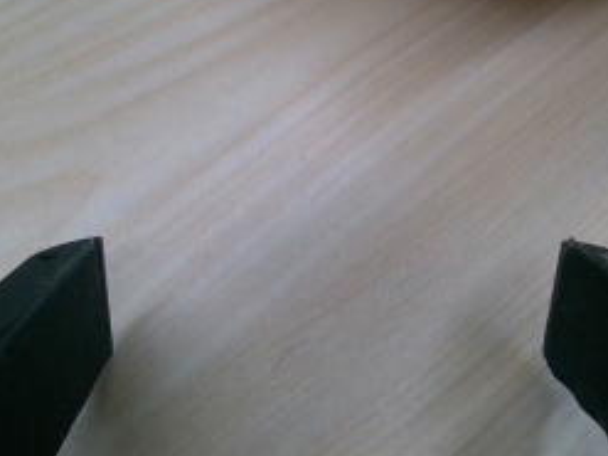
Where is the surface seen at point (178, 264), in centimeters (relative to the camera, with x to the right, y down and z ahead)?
(-2.6, 0.8, 11.1)

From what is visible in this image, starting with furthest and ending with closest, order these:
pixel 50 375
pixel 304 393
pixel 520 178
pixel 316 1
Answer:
pixel 316 1 → pixel 520 178 → pixel 304 393 → pixel 50 375

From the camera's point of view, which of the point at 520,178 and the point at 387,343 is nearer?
the point at 387,343

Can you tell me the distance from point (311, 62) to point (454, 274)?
2.59 inches

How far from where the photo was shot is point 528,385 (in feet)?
0.34

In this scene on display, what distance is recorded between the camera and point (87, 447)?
3.68 inches

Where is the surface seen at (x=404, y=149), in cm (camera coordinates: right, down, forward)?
(2.4, -1.9, 12.8)

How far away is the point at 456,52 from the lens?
0.14 meters

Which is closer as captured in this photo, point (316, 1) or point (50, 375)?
point (50, 375)

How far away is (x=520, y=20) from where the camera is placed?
0.497 feet

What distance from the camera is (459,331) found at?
0.11 meters

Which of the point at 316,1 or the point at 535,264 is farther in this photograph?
the point at 316,1

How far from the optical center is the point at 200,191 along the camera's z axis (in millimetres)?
120

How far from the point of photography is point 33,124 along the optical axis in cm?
12.6

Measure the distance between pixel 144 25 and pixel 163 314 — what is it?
3.24 inches

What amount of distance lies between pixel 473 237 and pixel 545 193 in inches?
0.86

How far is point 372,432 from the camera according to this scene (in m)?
0.10

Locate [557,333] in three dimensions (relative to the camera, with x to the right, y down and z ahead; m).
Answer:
(0.041, 0.017, 0.087)

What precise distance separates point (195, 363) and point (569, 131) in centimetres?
10.4

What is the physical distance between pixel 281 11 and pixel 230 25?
0.01 m

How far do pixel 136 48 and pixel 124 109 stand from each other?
0.02 metres

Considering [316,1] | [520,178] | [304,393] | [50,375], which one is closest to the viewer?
[50,375]

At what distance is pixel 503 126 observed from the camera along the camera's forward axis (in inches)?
5.24
